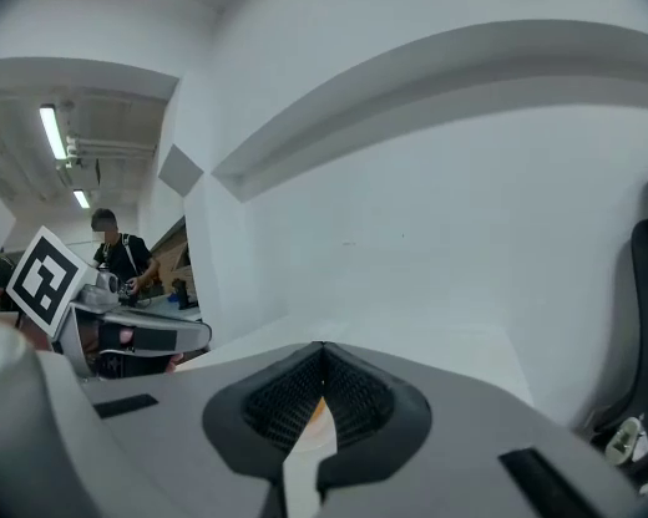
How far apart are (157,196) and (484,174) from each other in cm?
278.7

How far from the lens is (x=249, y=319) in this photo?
0.908m

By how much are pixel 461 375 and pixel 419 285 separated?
0.248m

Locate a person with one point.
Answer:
(119,257)

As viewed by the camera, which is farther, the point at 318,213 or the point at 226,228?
the point at 226,228

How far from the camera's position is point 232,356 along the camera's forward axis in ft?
1.660

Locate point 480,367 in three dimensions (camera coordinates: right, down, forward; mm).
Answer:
(317, 229, 290)

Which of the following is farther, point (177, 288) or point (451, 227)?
point (177, 288)

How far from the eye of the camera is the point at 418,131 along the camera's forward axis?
40.6 centimetres

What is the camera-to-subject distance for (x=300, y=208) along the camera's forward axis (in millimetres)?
679

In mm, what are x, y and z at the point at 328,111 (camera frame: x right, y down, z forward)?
(11, -465, 497)

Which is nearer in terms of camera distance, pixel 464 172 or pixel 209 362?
pixel 464 172

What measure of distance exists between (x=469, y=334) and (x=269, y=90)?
0.951 m

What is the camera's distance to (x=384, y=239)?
1.702ft

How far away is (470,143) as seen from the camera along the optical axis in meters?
0.340

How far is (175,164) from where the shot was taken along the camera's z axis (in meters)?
0.745

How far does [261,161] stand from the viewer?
0.769 m

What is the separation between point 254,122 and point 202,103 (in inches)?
21.57

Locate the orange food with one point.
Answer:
(318, 412)
